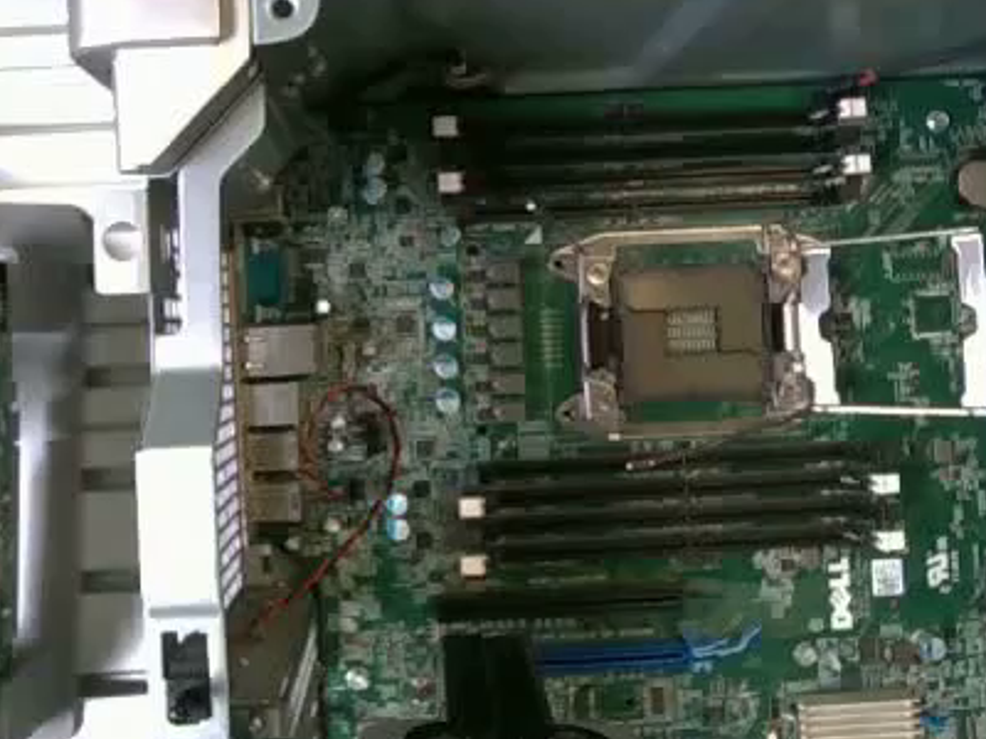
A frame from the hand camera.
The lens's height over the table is 0.377m.
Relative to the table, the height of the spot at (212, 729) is 0.166m.
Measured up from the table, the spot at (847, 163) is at 0.027m.
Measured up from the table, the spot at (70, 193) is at 0.000m.
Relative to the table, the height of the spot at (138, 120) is 0.164m.
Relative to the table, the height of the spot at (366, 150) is 0.015m.
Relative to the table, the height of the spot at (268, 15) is 0.164m.
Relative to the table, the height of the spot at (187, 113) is 0.165m.
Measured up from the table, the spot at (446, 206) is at 0.019m.
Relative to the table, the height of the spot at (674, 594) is 0.019m.
